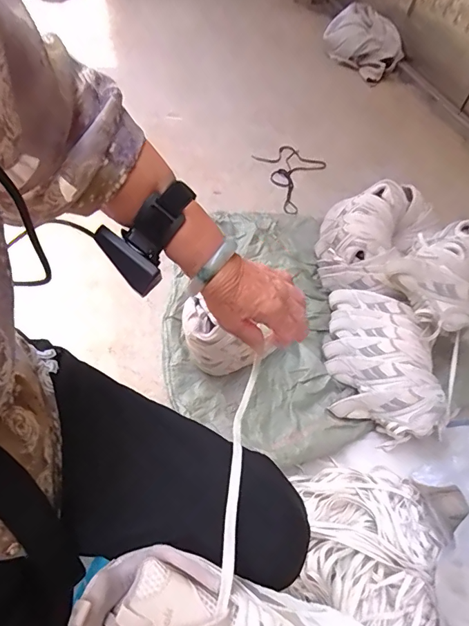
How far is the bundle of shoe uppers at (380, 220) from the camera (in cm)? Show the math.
Edges: (315, 244), (431, 212)
Physical span ≈ 30.2 cm
Span in the image = √((431 - 315)² + (244 - 212)²) = 120 px
Focal length ≈ 430 px
Depth = focal length · physical span / span in the image = 430 · 30.2 / 120 = 108.2 cm
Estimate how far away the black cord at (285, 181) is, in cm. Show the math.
Edges: (261, 156), (295, 214)
Physical span ≈ 21.7 cm
Span in the image = √((295 - 261)² + (214 - 156)²) = 67 px
Depth = focal length · physical span / span in the image = 430 · 21.7 / 67 = 139.3 cm
